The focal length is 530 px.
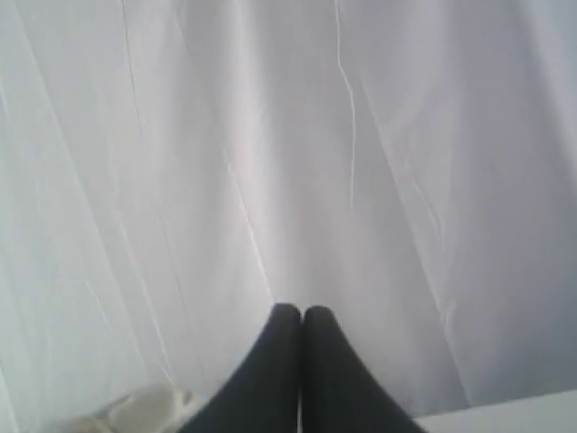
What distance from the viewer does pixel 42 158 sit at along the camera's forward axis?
2.341 ft

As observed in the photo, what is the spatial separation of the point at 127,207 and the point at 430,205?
396mm

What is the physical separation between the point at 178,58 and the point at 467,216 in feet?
1.356

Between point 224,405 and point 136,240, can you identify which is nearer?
point 224,405

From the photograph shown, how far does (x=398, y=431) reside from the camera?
0.237 ft

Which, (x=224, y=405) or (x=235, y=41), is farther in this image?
(x=235, y=41)

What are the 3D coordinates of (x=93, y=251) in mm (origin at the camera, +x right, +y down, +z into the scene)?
(-265, 48, 729)

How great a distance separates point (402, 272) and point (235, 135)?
277mm

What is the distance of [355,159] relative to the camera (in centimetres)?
65.8

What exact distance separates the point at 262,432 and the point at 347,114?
60.2 cm

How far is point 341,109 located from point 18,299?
51.5cm

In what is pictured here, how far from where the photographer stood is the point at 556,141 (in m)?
0.625

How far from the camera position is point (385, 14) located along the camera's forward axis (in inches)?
24.31

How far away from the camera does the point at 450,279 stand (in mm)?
673

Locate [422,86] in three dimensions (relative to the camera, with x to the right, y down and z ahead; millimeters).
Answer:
(162, -158, 631)

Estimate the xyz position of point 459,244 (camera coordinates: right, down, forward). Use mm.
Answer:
(217, 35, 663)

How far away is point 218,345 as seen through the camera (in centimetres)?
72.1

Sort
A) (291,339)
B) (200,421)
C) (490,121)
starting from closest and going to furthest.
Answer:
(200,421) → (291,339) → (490,121)

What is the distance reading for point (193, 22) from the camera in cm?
65.6

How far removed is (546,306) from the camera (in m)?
0.667

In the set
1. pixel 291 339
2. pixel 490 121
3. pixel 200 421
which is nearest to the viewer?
pixel 200 421

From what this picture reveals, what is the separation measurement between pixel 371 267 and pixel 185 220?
0.253 meters

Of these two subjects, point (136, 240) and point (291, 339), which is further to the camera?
point (136, 240)
